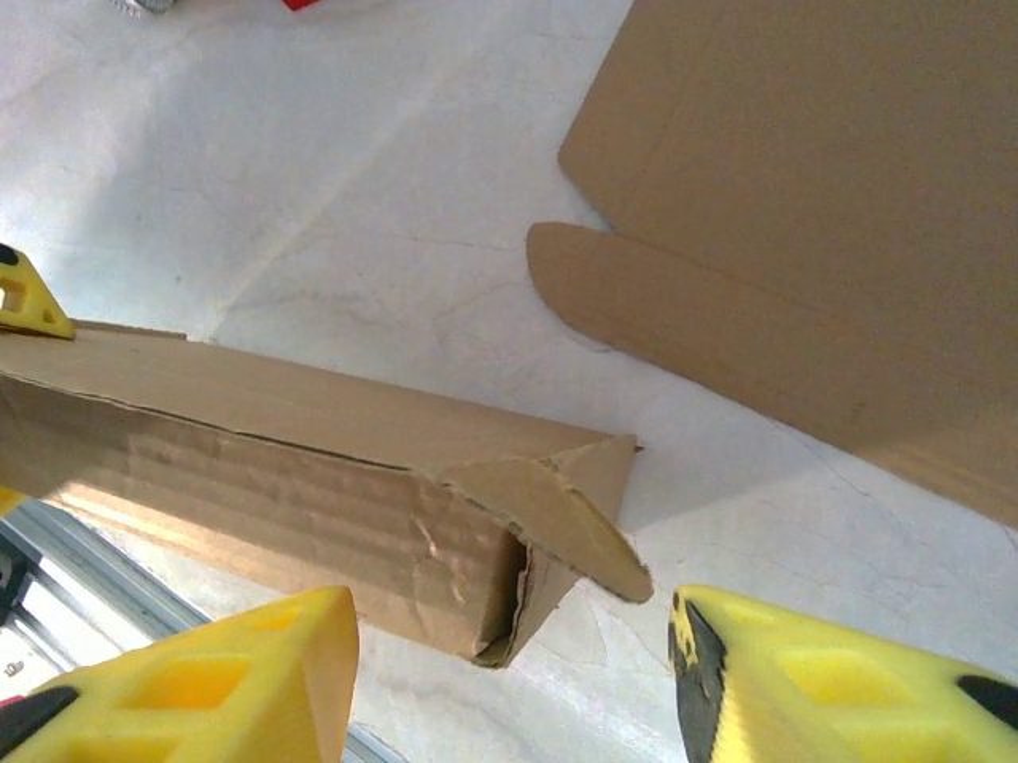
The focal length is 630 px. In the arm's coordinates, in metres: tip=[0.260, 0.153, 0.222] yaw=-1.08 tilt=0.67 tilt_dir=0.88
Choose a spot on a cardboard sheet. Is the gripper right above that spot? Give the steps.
Cardboard sheet: at (800, 167)
Where the gripper would land: (642, 521)
Error right in the image ~ 0.079 m
Error up in the image ~ 0.159 m
Image right, in the arm's axes = (cos(yaw), sin(yaw)) = (cos(-1.08), sin(-1.08)) = (0.471, -0.882)
Image up, in the arm's axes = (-sin(yaw), cos(yaw)) = (0.882, 0.471)
Move = error right * image right + error up * image up = 0.079 * (0.471, -0.882) + 0.159 * (0.882, 0.471) = (0.177, 0.005) m
New position = tip + move = (0.260, 0.153) + (0.177, 0.005) = (0.437, 0.158) m
Length of the move = sqrt(0.177**2 + 0.005**2) = 0.177 m
Lined up (within 0.02 m)? 0.177 >= 0.02, so no
